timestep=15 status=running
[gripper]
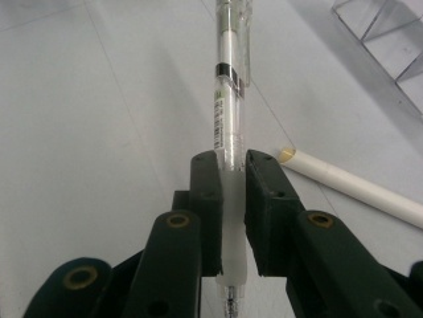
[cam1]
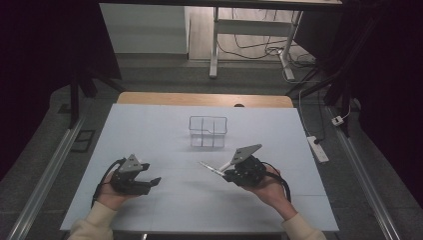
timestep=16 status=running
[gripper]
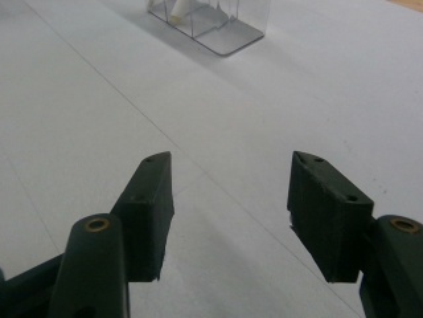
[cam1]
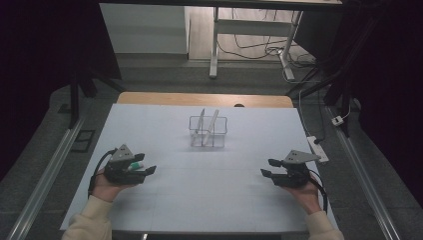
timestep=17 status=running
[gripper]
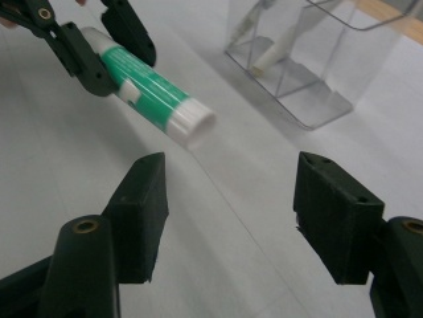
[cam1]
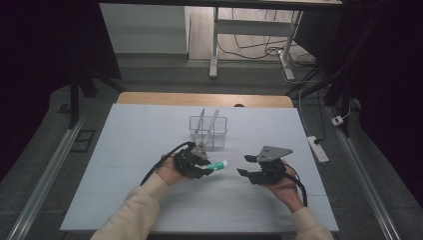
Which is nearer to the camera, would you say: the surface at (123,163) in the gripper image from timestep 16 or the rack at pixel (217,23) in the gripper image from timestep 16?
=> the surface at (123,163) in the gripper image from timestep 16
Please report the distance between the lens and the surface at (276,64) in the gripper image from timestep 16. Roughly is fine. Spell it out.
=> two hundred fifty millimetres
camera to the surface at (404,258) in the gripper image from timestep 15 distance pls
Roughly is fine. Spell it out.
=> one hundred sixty-eight millimetres
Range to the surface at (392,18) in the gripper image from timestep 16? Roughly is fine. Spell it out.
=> two hundred ninety-five millimetres
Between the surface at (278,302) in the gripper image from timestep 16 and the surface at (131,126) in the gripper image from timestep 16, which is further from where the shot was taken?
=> the surface at (131,126) in the gripper image from timestep 16
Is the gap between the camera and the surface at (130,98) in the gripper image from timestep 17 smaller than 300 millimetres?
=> yep
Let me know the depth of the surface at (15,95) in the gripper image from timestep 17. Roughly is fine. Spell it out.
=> two hundred thirty-four millimetres
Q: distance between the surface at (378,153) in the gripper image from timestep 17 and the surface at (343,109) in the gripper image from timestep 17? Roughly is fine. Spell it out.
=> forty-four millimetres
